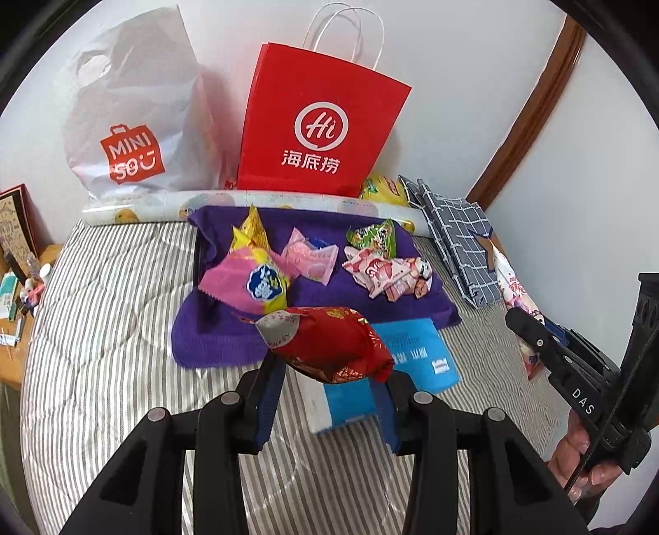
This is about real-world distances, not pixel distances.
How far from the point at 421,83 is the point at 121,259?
61.8 cm

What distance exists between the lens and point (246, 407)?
0.237ft

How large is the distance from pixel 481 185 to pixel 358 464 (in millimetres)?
787

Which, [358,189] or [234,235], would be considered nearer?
[234,235]

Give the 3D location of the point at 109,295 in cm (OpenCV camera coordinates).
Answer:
(-25.8, 1.1, 22.1)

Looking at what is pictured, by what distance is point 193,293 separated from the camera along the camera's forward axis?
0.222 metres

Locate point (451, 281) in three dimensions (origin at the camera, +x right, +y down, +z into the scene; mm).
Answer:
(244, -9, 448)

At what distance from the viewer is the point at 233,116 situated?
1.177 feet

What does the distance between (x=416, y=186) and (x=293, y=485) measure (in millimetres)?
636

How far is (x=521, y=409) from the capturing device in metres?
0.296

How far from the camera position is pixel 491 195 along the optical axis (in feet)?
2.047

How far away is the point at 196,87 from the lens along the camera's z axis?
0.224 meters

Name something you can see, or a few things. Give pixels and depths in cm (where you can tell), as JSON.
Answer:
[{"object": "striped bed", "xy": [103, 329]}, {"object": "red snack packet", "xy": [330, 346], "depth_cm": 8.6}]

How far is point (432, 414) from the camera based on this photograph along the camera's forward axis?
64 millimetres

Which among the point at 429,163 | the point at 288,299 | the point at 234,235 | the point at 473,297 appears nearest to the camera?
the point at 234,235

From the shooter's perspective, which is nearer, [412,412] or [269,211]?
[412,412]

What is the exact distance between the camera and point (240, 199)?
1.096 ft

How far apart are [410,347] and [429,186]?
558 millimetres
